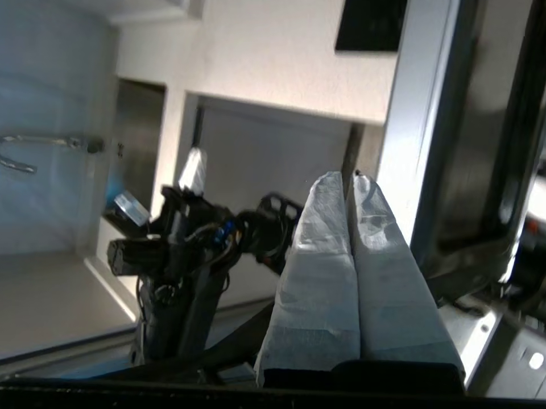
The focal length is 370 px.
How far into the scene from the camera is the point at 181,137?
1.058m

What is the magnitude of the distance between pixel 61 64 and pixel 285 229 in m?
1.067

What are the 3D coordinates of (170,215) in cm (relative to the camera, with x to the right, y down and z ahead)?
(-16.8, 1.8, 62.1)

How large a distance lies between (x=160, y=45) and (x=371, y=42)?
760 millimetres

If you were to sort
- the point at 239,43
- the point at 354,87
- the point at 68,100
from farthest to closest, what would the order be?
the point at 68,100, the point at 239,43, the point at 354,87

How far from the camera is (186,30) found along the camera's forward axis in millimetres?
983

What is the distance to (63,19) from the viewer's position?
1.241 m

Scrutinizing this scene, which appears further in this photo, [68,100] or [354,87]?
[68,100]

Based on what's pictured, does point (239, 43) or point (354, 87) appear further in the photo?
point (239, 43)

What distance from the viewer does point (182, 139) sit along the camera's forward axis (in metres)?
1.060

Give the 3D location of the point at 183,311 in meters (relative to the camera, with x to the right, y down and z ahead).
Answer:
(-0.159, 0.191, 0.669)

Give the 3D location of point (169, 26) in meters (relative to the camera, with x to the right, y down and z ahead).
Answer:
(-0.287, -0.497, 1.049)

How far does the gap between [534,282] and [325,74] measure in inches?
29.63

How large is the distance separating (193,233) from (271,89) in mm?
326

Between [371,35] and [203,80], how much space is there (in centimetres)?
50.5

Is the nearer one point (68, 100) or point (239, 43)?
point (239, 43)

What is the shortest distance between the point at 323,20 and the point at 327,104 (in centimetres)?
14.6

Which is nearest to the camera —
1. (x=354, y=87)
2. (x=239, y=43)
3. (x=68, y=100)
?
(x=354, y=87)

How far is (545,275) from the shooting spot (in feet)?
2.776

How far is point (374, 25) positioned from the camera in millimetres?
544

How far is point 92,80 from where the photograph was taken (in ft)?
4.476

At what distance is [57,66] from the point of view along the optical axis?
129.1 centimetres

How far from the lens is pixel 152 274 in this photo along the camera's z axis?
0.633 meters
